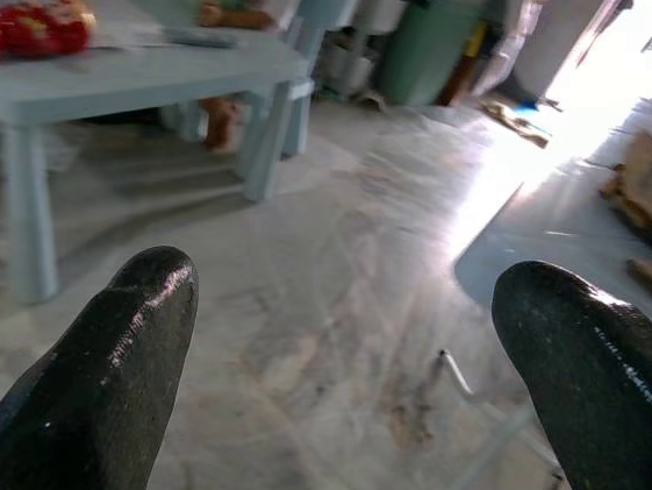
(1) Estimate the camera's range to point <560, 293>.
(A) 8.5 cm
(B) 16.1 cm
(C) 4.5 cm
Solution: (A)
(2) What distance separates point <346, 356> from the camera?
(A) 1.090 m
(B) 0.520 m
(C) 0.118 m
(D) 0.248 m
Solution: (A)
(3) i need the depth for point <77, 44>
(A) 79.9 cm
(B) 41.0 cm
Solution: (A)
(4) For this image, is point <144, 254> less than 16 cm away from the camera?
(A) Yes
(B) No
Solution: (A)
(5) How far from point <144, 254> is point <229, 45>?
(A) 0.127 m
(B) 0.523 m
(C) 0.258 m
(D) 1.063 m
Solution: (D)
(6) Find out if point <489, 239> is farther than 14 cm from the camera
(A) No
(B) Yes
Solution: (B)
